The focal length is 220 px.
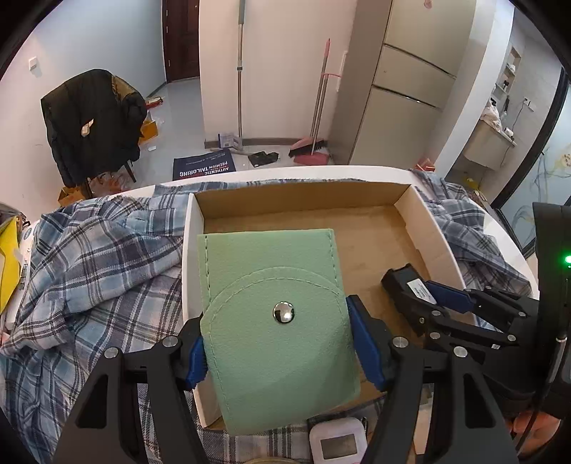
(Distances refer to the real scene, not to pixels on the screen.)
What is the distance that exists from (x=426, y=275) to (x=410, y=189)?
0.330ft

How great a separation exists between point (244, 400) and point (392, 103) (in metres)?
1.285

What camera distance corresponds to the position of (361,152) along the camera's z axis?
117.9cm

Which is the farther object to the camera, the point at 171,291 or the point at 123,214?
the point at 123,214

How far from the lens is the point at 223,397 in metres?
0.074

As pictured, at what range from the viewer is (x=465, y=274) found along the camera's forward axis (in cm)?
21.6

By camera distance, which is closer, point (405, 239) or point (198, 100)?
point (405, 239)

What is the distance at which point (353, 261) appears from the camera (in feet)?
0.677

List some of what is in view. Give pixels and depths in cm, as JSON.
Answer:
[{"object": "battery pack", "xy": [403, 282], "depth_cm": 17.4}, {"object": "open cardboard box", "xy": [427, 228], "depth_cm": 20.7}, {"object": "plaid shirt", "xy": [100, 257], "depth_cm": 16.0}, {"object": "green pouch", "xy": [275, 321], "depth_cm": 8.8}]

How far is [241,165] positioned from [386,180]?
127.5 cm

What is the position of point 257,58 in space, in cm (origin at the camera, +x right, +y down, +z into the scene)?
(-16.8, -112.1, 99.3)

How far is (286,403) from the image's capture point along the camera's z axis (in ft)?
0.259

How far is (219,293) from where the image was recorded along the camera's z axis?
8.7 centimetres

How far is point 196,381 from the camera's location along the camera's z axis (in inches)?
2.54

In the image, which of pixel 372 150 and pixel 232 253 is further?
pixel 372 150

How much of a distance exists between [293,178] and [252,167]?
48.87 inches

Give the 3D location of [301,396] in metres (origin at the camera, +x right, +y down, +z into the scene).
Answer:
(0.008, 0.070, 0.081)

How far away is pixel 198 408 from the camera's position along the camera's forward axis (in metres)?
0.093
